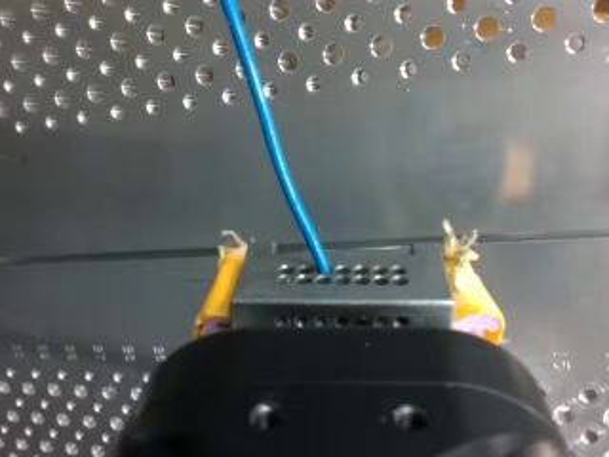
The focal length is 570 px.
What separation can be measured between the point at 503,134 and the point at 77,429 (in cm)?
29.7

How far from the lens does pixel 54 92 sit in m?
0.28

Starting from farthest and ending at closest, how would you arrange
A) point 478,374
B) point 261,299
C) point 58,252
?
point 58,252, point 261,299, point 478,374

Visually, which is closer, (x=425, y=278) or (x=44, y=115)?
(x=425, y=278)

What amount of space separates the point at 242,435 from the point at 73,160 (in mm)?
255

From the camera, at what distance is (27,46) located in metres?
0.28

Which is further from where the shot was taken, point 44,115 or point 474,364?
point 44,115

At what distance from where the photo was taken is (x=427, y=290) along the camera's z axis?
0.11 meters

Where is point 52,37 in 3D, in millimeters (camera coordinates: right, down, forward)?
(-117, -89, 276)

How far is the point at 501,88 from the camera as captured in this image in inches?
8.24

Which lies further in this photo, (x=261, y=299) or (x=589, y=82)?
(x=589, y=82)

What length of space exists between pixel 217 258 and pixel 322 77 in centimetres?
10.1

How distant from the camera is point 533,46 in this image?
0.20 meters

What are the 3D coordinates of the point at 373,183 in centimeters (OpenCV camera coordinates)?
(2.9, -1.9, 23.9)

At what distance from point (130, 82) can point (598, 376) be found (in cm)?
24.1

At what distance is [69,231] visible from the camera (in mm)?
308

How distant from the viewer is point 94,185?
29.3 cm

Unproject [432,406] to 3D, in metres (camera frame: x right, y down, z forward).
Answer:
(0.016, 0.023, 0.072)

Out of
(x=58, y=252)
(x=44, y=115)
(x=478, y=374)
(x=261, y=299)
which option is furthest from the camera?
(x=58, y=252)

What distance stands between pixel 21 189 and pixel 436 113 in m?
0.22

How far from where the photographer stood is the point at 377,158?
0.23 metres

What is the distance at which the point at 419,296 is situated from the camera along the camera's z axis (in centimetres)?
10.4

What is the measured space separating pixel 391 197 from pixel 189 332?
13.2cm
